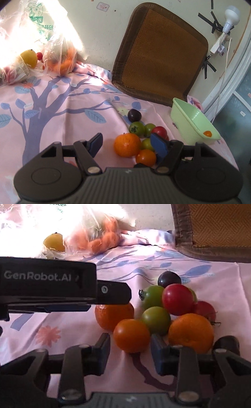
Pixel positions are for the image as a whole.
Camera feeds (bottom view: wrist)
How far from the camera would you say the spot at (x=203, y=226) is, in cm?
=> 36.6 cm
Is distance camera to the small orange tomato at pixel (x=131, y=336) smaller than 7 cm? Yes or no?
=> no
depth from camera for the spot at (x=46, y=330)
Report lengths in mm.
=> 218 mm
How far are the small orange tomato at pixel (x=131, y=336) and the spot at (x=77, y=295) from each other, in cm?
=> 7.1 cm
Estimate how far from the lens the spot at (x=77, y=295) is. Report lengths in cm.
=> 10.8 cm
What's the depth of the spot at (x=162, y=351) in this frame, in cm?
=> 10.0 cm
